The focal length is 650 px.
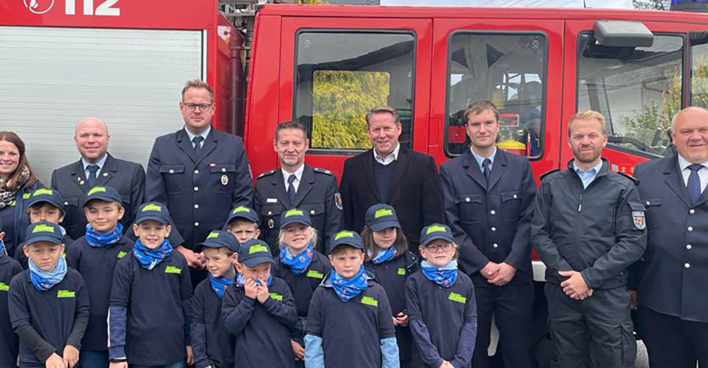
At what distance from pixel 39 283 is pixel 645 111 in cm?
360

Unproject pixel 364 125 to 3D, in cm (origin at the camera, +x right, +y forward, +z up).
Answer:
(7, 412, 37)

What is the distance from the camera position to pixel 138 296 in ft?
11.2

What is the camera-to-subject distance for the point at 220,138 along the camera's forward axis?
12.7 feet

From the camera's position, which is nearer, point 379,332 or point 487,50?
point 379,332

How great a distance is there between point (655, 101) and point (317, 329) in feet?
8.16

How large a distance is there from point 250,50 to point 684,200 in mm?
2915

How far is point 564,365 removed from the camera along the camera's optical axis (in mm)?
3659

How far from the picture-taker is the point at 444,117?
4.07 metres

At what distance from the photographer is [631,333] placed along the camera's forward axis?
360 cm

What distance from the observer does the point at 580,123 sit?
3.55 m

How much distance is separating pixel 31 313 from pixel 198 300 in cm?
84

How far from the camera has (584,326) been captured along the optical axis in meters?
3.63

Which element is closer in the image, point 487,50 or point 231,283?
point 231,283

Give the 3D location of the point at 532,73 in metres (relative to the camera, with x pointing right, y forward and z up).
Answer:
(1.10, 4.08, 0.68)

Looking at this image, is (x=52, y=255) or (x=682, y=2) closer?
(x=52, y=255)

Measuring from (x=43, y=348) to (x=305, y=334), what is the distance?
4.32ft

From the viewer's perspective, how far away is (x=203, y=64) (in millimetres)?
4038

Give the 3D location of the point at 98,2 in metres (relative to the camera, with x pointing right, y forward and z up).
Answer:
(-1.59, 3.97, 1.13)

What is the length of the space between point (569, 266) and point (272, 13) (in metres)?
2.30

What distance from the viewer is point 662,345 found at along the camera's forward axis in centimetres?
364
